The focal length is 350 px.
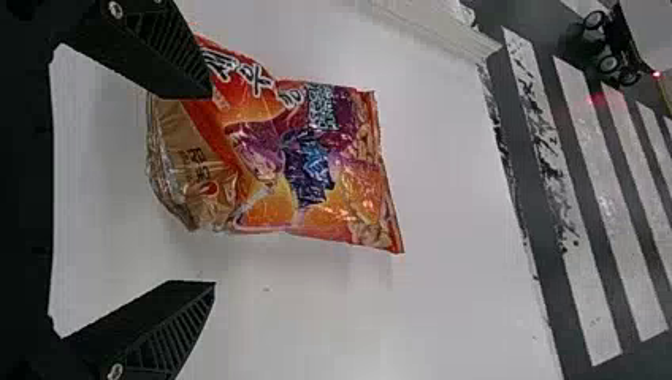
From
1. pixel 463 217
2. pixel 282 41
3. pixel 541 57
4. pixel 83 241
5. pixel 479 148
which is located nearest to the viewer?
pixel 83 241

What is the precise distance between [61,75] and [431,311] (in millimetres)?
381

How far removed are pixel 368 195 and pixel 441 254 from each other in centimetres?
15.4

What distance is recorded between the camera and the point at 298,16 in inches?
15.11

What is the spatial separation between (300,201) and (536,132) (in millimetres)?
2483

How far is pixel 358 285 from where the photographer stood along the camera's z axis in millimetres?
324

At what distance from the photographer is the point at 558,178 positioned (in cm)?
228.7

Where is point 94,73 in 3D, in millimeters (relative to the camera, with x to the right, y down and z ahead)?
(-184, -86, 254)

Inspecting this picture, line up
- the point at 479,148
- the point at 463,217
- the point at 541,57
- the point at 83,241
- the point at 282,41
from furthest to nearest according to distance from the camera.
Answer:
the point at 541,57 → the point at 479,148 → the point at 463,217 → the point at 282,41 → the point at 83,241

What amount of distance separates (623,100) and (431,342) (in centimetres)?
450.7

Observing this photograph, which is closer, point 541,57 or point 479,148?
point 479,148

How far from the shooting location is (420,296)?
360mm

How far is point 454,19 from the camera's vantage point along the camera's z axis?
495 mm

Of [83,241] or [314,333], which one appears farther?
[314,333]

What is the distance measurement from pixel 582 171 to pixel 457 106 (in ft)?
8.503

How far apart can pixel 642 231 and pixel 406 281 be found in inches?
137.79

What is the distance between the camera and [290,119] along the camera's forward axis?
0.274m

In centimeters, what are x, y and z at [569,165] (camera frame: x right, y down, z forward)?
(163.7, -16.6, 244.9)

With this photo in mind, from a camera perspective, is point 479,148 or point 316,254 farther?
point 479,148

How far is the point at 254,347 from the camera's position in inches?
10.14

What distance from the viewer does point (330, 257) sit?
31.6 cm

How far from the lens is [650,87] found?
4.451 m

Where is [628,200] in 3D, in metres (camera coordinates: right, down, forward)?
(2.417, 0.099, 2.872)
